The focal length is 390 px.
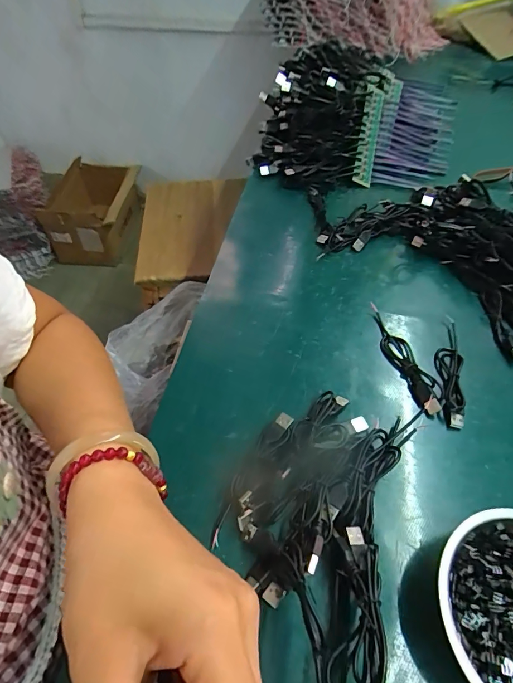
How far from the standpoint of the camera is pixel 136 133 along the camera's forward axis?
4.711ft

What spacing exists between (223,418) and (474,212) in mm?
385

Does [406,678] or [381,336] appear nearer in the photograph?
[406,678]

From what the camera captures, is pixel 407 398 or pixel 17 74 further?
pixel 17 74

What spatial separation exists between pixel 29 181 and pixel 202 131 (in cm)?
58.3

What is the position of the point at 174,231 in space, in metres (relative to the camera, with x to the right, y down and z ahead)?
(-0.182, -0.244, 0.865)

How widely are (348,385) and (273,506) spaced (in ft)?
0.46

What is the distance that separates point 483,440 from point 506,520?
0.295 ft

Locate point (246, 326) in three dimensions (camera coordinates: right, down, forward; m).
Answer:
(-0.011, -0.017, 0.433)

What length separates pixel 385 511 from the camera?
1.040 feet

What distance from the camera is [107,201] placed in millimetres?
1660

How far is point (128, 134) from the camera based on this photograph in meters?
1.45

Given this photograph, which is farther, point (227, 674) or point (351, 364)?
point (351, 364)

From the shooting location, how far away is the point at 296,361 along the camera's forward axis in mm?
402

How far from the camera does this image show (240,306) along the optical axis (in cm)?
45.3

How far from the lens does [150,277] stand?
2.549ft

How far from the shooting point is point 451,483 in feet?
1.09

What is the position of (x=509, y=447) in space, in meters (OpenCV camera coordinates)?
(0.229, 0.096, 0.353)

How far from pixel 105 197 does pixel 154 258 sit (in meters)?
1.04

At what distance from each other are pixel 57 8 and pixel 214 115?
0.59 meters

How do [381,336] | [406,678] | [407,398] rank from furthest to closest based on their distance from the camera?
[381,336] > [407,398] > [406,678]

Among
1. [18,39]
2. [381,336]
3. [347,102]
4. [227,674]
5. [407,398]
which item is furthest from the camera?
[18,39]

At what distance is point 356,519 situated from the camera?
29.6 centimetres
